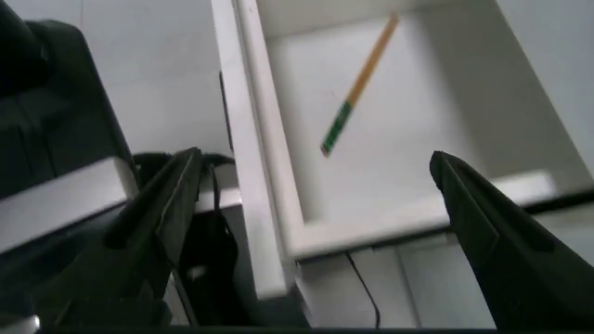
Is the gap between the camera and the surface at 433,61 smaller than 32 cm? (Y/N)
N
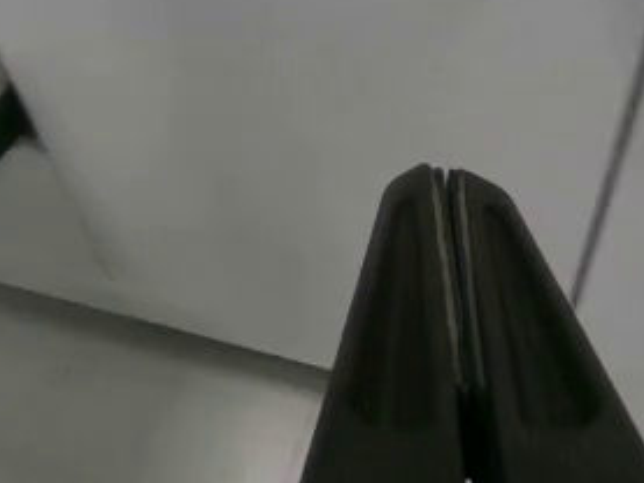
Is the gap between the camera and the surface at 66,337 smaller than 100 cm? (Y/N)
Y
